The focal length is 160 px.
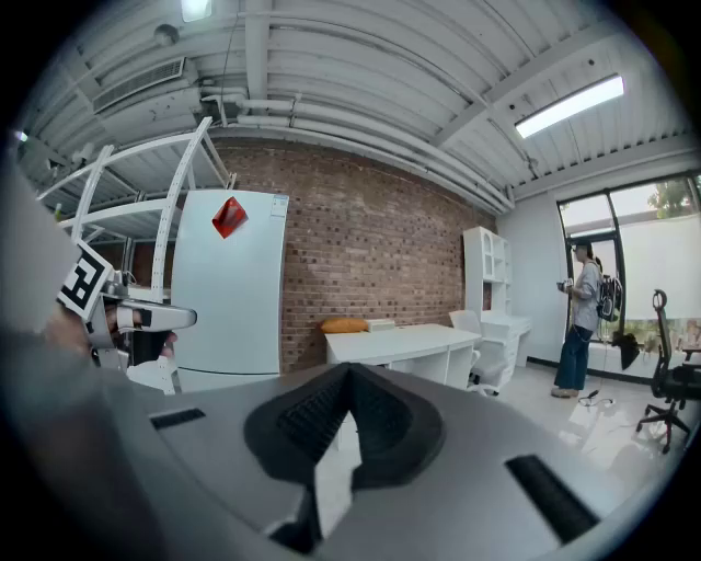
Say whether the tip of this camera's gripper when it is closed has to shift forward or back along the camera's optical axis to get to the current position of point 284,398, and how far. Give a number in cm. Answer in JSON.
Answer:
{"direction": "back", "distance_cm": 4.4}

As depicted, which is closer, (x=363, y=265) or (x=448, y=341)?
(x=448, y=341)

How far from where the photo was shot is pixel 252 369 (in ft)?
2.050

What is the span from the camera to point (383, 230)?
156.8 centimetres

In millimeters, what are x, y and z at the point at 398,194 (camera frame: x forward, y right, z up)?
(1652, 502, 962)

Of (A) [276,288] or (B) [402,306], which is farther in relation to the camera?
(B) [402,306]

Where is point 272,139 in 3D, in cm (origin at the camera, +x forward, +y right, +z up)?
(123.1, -78.3, 140.1)

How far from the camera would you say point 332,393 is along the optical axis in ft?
0.277

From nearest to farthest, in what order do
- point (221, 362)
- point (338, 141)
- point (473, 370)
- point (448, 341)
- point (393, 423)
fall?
point (393, 423) → point (221, 362) → point (448, 341) → point (473, 370) → point (338, 141)

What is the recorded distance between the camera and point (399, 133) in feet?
3.854

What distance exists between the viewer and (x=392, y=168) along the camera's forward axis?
1.657 meters

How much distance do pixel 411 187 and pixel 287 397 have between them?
7.048 ft

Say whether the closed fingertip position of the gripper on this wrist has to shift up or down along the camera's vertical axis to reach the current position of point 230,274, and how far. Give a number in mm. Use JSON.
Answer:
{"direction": "up", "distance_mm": 87}

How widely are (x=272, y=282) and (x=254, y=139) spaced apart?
1599 mm

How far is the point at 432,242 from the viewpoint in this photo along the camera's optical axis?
1779 millimetres

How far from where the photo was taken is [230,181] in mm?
1049

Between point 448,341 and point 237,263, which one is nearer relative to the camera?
point 237,263

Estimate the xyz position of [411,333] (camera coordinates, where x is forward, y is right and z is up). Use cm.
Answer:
(129.5, 48.9, -42.3)

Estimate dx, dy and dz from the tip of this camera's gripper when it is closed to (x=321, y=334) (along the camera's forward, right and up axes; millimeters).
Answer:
(1237, -250, -385)

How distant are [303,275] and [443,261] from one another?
1579 millimetres

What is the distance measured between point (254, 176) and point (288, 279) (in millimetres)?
976

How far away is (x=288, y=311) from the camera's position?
1264mm

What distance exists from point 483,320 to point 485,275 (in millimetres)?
536

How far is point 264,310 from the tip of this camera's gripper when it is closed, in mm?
667

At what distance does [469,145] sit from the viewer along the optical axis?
1.437 meters

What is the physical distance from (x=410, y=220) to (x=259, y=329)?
1.703 metres

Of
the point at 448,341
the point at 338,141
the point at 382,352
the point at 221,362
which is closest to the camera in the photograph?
the point at 221,362
